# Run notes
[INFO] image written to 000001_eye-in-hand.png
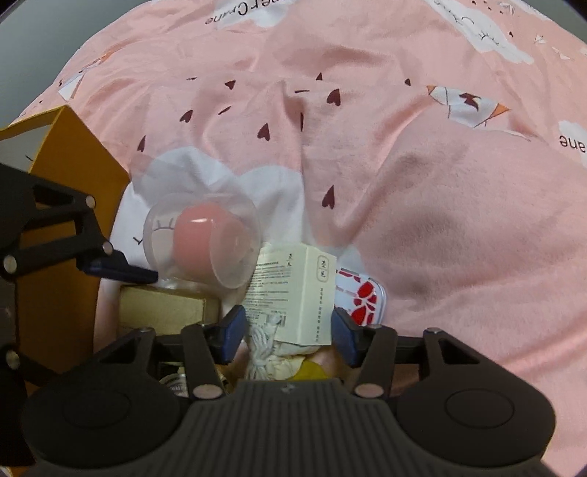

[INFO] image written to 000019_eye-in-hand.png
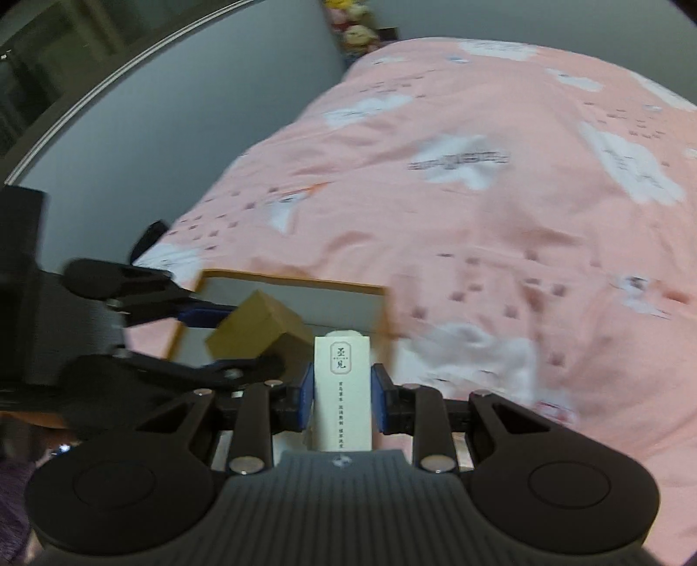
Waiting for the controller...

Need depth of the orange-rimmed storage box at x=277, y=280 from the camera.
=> approximately 12.9 inches
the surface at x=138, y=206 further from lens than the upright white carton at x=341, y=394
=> yes
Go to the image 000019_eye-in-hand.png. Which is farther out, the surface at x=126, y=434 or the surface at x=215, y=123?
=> the surface at x=215, y=123
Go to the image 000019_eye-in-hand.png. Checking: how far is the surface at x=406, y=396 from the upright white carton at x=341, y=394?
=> approximately 1.3 inches
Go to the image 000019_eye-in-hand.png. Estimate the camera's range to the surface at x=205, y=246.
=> approximately 20.8 inches
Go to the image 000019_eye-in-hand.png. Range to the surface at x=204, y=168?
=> approximately 53.5 inches
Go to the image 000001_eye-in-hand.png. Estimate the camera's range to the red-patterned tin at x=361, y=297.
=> approximately 5.6 inches
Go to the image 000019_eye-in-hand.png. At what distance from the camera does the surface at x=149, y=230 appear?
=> approximately 48.2 inches
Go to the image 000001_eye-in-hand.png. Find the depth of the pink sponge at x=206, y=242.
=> approximately 6.0 inches
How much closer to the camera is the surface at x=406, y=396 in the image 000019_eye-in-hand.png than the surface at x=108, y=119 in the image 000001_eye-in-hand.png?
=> 5.0 inches
